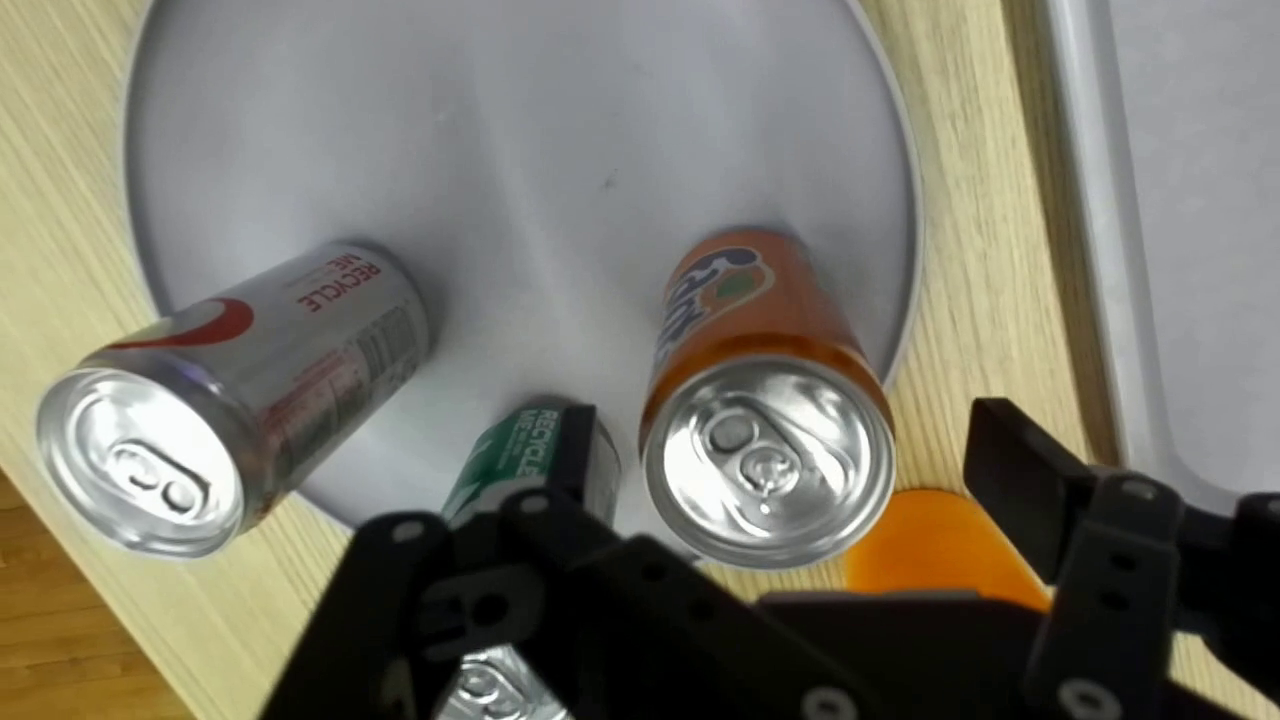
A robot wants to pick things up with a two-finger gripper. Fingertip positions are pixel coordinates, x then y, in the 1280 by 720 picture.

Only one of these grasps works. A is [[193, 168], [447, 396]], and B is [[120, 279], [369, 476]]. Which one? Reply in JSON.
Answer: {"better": "B", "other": "misses"}

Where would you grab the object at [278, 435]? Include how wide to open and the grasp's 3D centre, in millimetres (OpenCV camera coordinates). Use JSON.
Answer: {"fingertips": [[114, 294], [328, 506]], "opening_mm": 78, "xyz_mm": [-114, 15, 199]}

